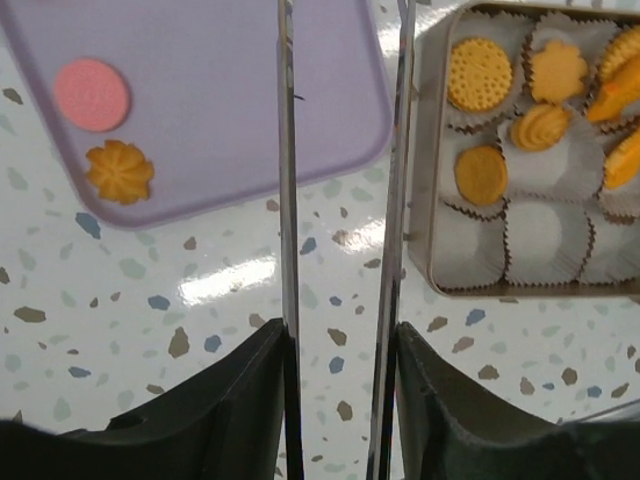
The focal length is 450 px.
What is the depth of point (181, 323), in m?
0.347
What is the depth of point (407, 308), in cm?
36.7
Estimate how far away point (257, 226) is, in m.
0.332
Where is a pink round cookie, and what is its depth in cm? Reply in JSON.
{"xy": [91, 92], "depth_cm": 28.6}
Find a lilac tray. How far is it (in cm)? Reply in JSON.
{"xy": [188, 37], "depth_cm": 28.9}
